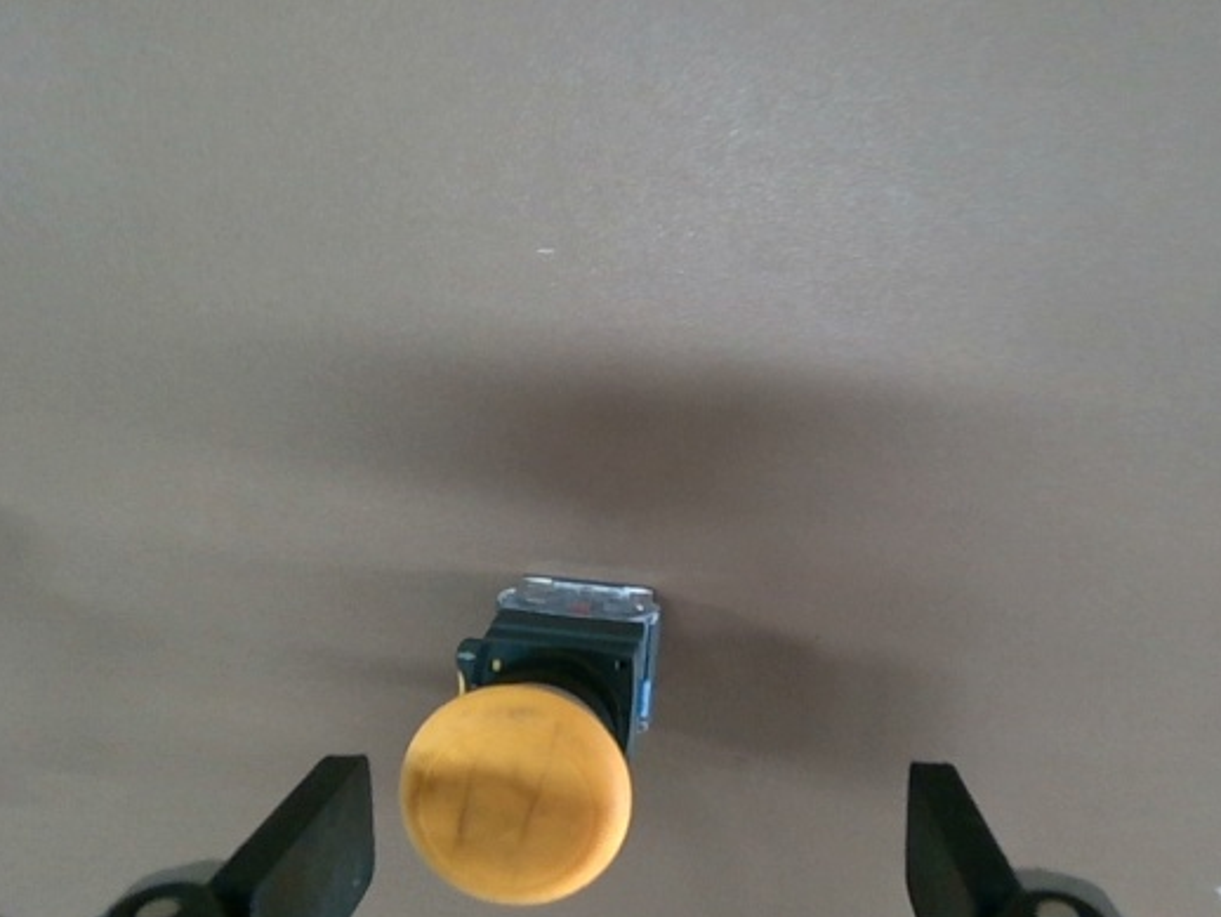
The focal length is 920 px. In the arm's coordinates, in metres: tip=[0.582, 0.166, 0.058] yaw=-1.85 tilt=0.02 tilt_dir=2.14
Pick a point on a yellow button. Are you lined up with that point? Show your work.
Yellow button: at (517, 797)
Where the gripper would land: (648, 785)
Gap right in the image ≈ -0.020 m
Gap up in the image ≈ 0.006 m
Image right, in the arm's axes = (cos(yaw), sin(yaw)) = (cos(-1.85), sin(-1.85)) = (-0.276, -0.961)
Image up, in the arm's axes = (-sin(yaw), cos(yaw)) = (0.961, -0.276)
Move = gap right × image right + gap up × image up = -0.020 × (-0.276, -0.961) + 0.006 × (0.961, -0.276) = (0.011, 0.018) m
Target = tip + move = (0.582, 0.166) + (0.011, 0.018) = (0.593, 0.184) m
Length of the move = √(0.011² + 0.018²) = 0.021 m
Lined up (within 0.02 m)? 0.021 ≥ 0.02, so no
